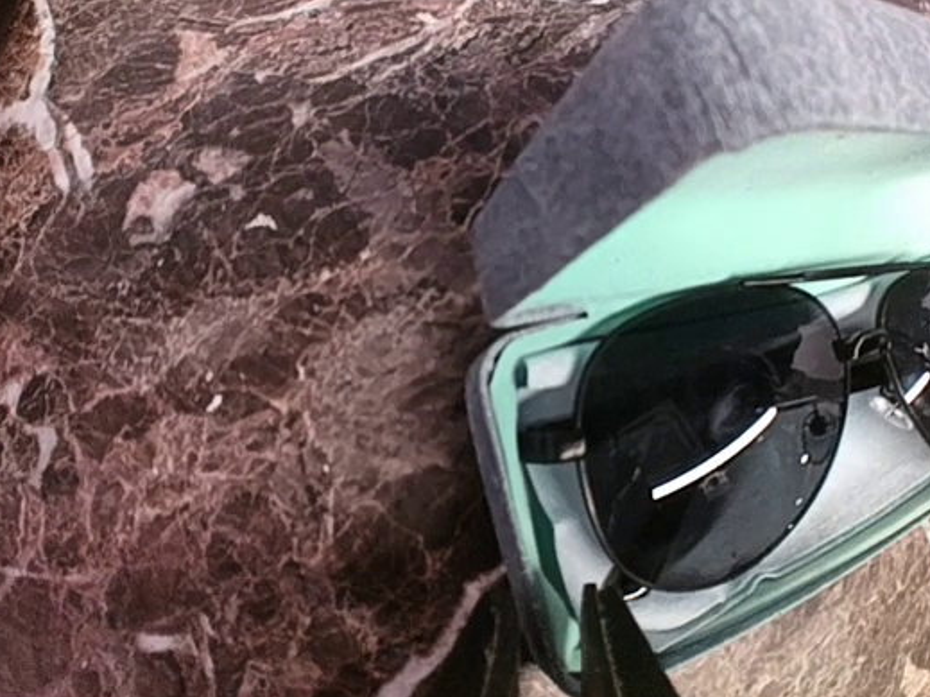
Is the case at (773,122) at a distance of less than 100 millimetres from the tips of the gripper fingers? Return a boolean. Answer: True
